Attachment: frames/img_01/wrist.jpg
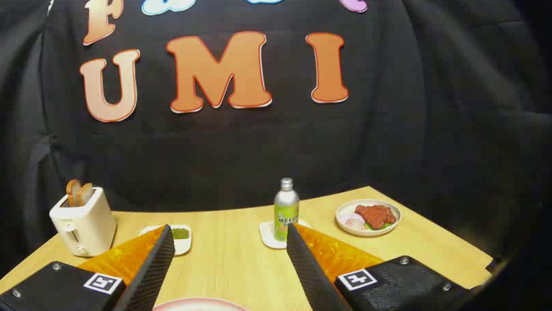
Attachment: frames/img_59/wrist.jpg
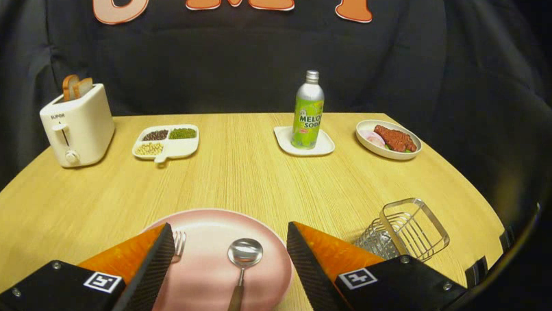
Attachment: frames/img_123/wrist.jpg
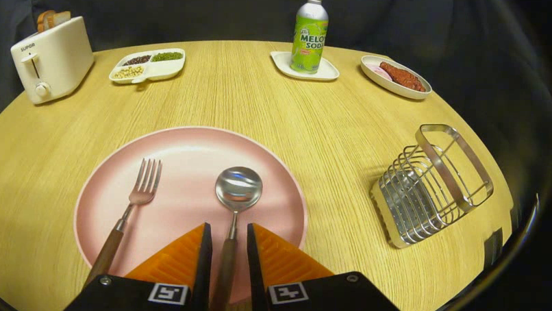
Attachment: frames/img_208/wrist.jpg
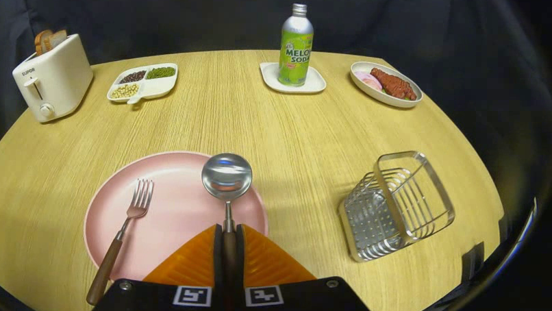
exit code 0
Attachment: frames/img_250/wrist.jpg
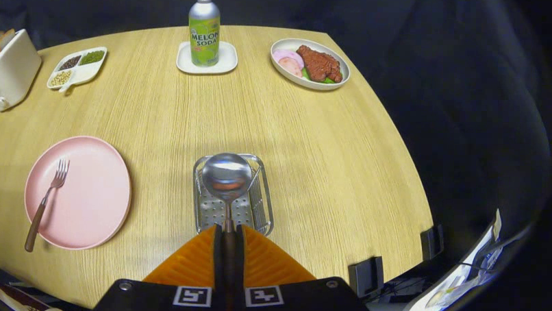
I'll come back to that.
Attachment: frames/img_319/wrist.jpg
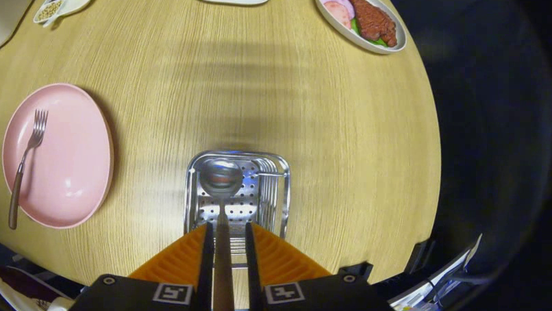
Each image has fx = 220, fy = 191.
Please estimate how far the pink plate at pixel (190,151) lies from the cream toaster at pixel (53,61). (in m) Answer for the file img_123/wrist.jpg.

0.328 m

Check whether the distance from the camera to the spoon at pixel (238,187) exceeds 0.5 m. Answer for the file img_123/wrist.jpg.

no

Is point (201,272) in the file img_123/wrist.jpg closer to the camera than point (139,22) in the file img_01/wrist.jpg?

yes

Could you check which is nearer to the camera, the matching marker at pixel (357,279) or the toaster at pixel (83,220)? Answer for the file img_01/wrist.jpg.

the matching marker

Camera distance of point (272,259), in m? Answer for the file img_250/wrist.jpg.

0.102 m

